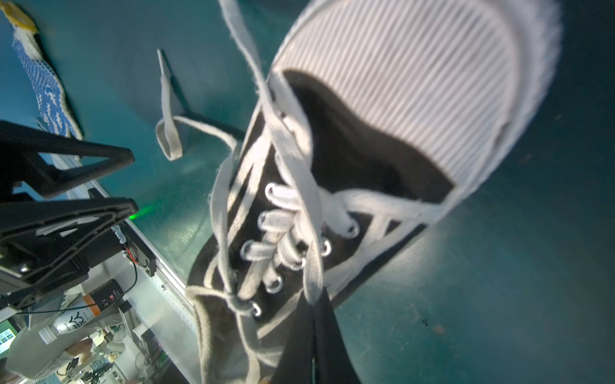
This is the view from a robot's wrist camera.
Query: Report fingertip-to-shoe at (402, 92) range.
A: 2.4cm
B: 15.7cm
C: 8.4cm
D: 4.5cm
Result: C
